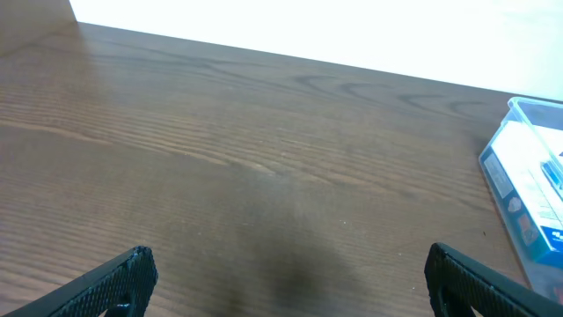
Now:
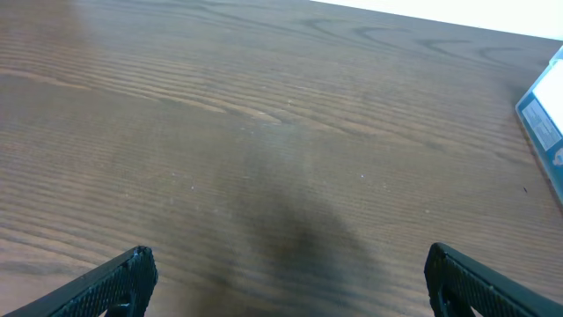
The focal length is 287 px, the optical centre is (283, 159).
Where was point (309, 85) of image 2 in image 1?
[300, 139]
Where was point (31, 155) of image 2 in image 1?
[62, 204]
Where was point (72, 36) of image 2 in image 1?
[95, 94]
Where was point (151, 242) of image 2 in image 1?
[164, 281]
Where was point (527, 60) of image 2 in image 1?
[491, 113]
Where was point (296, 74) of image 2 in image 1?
[289, 128]
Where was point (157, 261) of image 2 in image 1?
[170, 300]
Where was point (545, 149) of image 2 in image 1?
[502, 197]
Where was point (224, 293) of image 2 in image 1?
out of view
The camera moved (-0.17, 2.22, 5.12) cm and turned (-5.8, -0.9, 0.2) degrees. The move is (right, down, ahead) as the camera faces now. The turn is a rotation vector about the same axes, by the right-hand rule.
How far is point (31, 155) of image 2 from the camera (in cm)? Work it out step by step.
In image 1: (62, 204)
Lens distortion: small
Corrected for the turn = (62, 204) rotated by (5.8, 0.9, -0.2) degrees = (71, 175)
Shift in x = 71 - 31 = 40 px
Pixels from centre = 71 - 283 = -212 px
Depth = (focal length * move right - pixels from centre * move ahead) / shift = (287 * (-0.17) - (-212) * 5.12) / 40 = (-48.79 - (-1085.44)) / 40 = 1036.65 / 40 = 25.9 cm
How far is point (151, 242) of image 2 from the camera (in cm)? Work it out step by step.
In image 1: (164, 281)
Lens distortion: small
Corrected for the turn = (164, 281) rotated by (5.8, 0.9, -0.2) degrees = (174, 248)
Shift in x = 174 - 151 = 23 px
Pixels from centre = 174 - 283 = -109 px
Depth = (focal length * move right - pixels from centre * move ahead) / shift = (287 * (-0.17) - (-109) * 5.12) / 23 = (-48.79 - (-558.08)) / 23 = 509.29 / 23 = 22.1 cm
